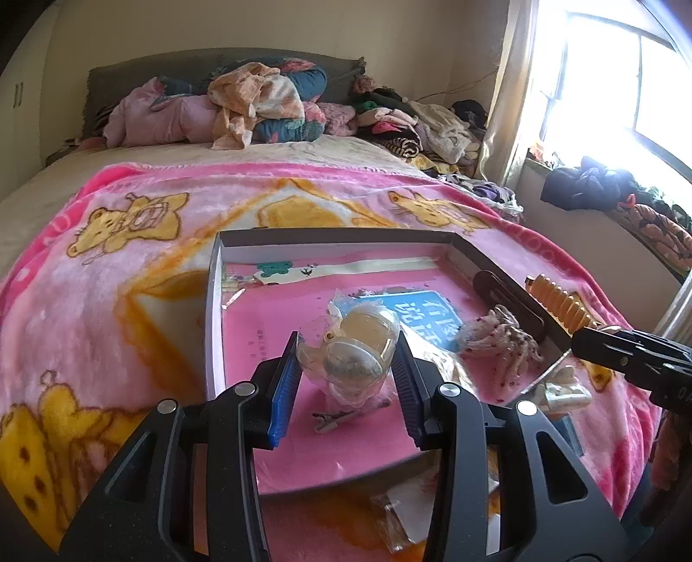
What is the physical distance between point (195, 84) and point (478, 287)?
6.310ft

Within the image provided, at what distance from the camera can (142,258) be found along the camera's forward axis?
0.771 feet

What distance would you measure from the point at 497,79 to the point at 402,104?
788 millimetres

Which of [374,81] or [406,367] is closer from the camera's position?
[406,367]

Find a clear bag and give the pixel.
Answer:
(406, 510)

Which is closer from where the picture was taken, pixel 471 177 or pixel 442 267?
pixel 442 267

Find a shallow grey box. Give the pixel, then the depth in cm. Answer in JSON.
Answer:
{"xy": [337, 236], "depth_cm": 28.9}

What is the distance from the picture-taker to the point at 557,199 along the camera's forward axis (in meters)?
1.241

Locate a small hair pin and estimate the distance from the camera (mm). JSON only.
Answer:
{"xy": [346, 415], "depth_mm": 138}

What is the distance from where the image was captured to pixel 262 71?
2.832 feet

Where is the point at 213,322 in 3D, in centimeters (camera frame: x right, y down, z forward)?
(-8.8, 3.1, 16.1)

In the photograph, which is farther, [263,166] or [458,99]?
[458,99]

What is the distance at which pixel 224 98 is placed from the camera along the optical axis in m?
0.819

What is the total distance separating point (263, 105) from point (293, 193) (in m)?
0.726

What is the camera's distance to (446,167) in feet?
5.233

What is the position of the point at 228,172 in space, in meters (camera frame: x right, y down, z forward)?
(-0.249, -0.219, 0.499)

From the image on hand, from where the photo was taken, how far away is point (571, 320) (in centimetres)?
11.6

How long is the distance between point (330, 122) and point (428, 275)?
1.421 metres

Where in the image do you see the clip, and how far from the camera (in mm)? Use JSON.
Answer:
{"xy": [559, 301], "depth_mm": 126}

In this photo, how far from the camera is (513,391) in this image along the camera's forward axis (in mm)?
172

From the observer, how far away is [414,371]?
8.8 centimetres

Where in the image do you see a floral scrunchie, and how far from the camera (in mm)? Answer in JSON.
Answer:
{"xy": [497, 337], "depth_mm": 194}
